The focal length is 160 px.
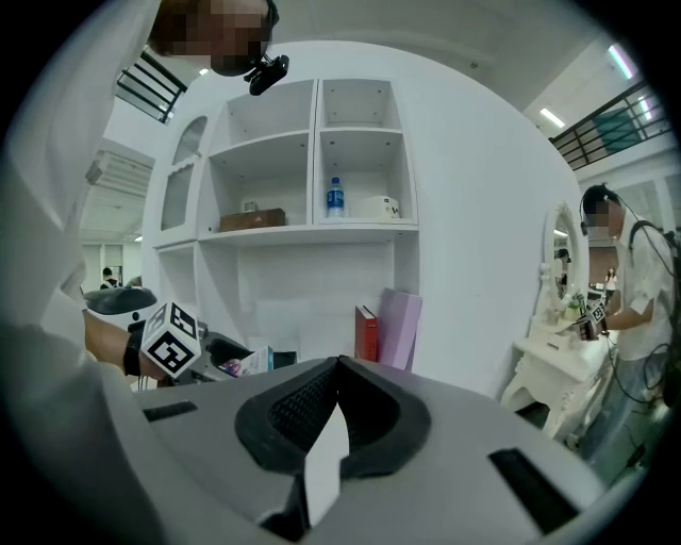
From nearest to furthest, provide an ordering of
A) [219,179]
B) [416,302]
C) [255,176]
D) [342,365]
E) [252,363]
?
[342,365] < [252,363] < [416,302] < [219,179] < [255,176]

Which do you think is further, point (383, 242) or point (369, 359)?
point (383, 242)

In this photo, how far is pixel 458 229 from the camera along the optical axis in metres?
0.609

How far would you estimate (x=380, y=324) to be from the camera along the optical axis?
1.864 feet

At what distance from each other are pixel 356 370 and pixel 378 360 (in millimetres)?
468

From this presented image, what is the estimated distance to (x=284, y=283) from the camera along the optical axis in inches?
26.19

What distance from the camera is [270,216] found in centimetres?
50.0

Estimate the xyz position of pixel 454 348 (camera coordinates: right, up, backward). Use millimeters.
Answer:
(542, -359, -640)

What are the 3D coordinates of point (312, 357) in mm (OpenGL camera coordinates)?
(-136, -376, -673)

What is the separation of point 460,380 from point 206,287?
1.236m

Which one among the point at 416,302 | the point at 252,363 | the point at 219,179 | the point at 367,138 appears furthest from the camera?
the point at 219,179

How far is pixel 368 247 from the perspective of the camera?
0.653 m

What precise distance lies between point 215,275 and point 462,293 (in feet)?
3.373

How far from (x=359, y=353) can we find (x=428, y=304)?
0.355 metres

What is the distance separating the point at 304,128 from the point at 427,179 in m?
0.622

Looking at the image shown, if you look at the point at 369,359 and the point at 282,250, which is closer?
the point at 369,359

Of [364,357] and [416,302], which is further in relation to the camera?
[364,357]

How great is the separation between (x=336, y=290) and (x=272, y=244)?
32.6 centimetres

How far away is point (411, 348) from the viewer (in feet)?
1.373

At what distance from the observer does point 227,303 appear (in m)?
0.575

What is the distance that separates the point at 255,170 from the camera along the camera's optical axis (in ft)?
1.854

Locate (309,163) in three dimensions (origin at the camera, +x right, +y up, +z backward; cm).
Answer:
(-9.6, 31.8, -40.3)

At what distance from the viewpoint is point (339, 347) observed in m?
0.667
